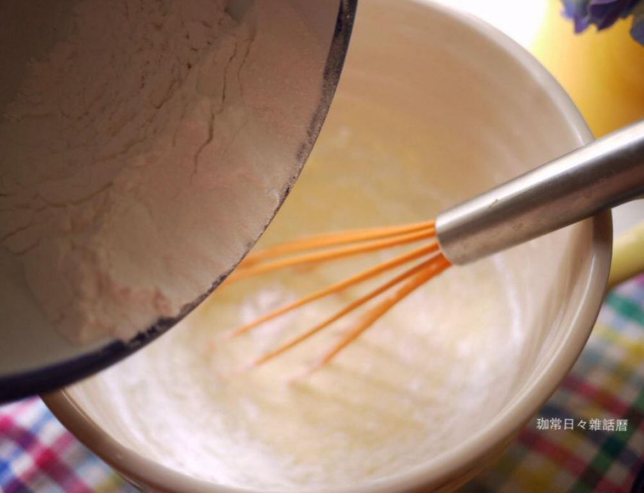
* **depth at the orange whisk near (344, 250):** 492 mm
